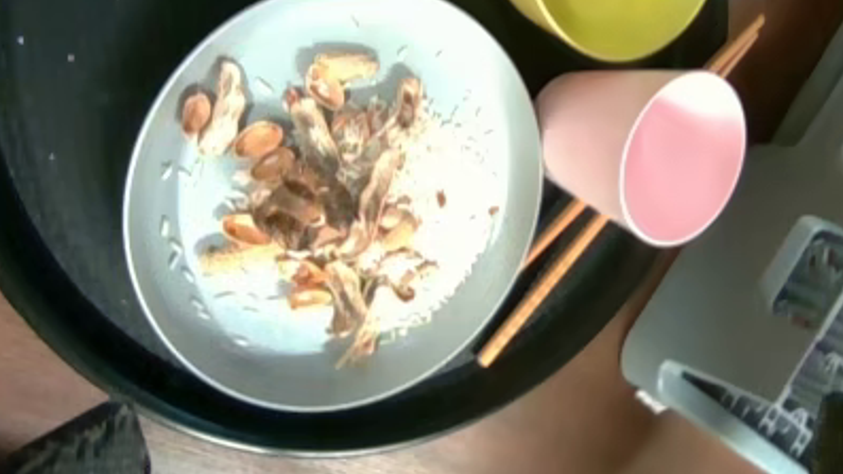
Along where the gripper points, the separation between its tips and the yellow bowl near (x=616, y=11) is 27.2 centimeters.
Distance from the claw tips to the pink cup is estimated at 21.2 centimeters.
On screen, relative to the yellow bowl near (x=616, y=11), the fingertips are lower.
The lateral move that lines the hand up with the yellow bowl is 6.5 centimeters right.
